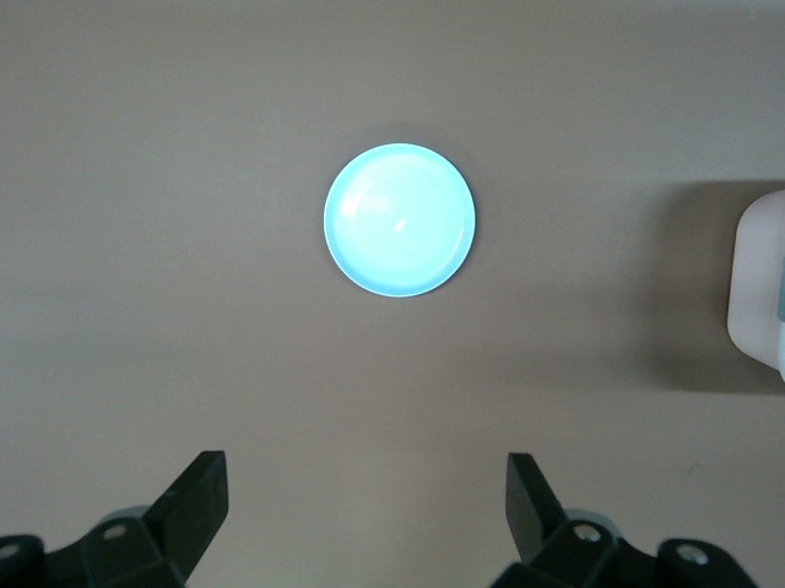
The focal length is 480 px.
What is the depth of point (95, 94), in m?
0.614
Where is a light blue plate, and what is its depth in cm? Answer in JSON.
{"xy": [399, 208], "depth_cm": 58.8}
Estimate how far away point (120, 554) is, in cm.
9.7
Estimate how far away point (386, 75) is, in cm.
57.7
